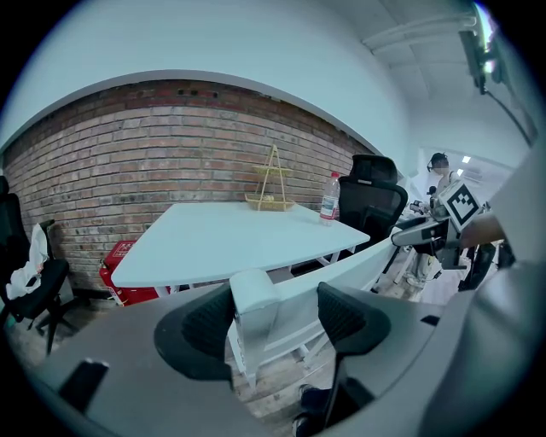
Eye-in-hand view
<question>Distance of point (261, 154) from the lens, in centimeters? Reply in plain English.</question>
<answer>74.6 cm.</answer>
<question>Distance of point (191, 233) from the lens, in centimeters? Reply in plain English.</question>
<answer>34.1 cm.</answer>
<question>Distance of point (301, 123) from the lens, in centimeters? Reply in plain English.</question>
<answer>77.3 cm.</answer>
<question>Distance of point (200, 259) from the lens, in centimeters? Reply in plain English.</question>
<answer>24.6 cm.</answer>
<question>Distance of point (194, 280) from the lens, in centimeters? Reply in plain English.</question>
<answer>19.5 cm.</answer>
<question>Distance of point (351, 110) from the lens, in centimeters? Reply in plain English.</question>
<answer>76.2 cm.</answer>
